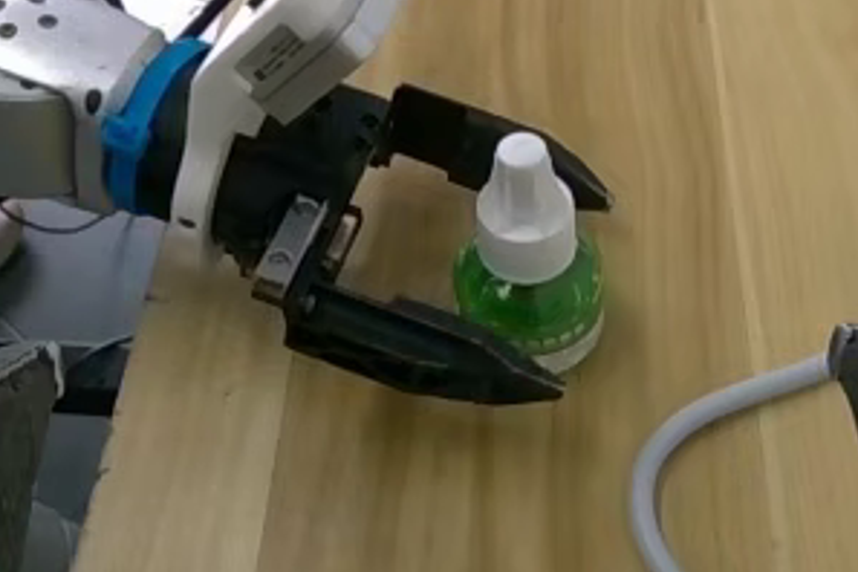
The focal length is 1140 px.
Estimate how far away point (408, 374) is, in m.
0.320
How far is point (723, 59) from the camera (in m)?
0.415
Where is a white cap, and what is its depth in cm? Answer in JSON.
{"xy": [524, 203], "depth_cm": 31.4}
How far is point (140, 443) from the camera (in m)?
0.354
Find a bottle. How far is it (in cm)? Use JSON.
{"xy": [524, 281], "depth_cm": 32.6}
